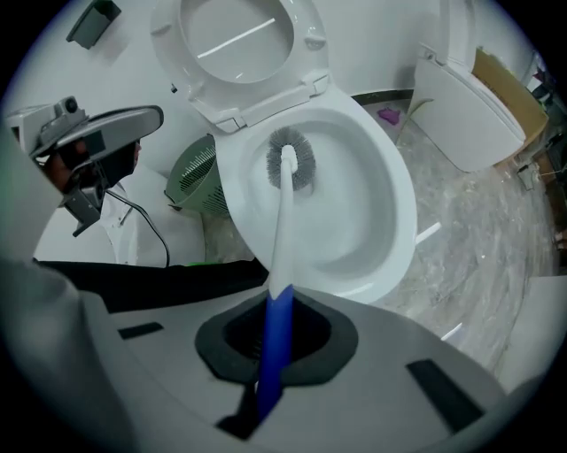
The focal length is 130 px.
1. Where in the image can you see the green waste basket?
(x=198, y=177)
2. Find a white toilet bowl and give the pixel.
(x=389, y=222)
3. Is the point at (x=325, y=203) less than 200 millimetres away from where the picture was taken?
no
4. Estimate the distance from the camera to the point at (x=339, y=134). I need it in mm. Digits only.
297
